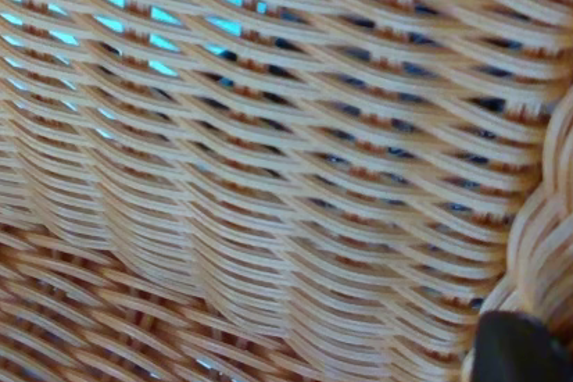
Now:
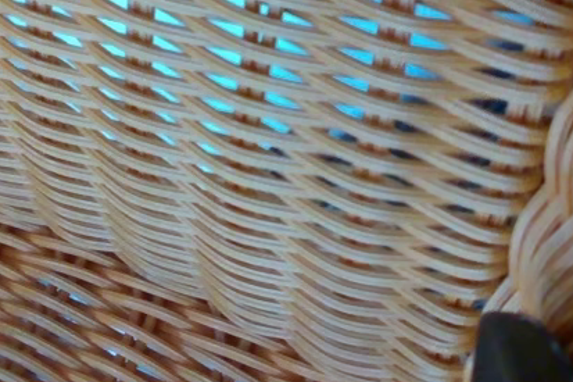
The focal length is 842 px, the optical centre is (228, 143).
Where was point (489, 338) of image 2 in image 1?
on the gripper
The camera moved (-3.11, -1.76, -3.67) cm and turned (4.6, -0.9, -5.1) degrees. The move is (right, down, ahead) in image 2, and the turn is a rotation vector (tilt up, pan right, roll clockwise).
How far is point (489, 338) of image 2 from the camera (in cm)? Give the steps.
Same point in image 1: it moves with the camera, so can't triangulate
Depth by eye ≈ 11.7 cm
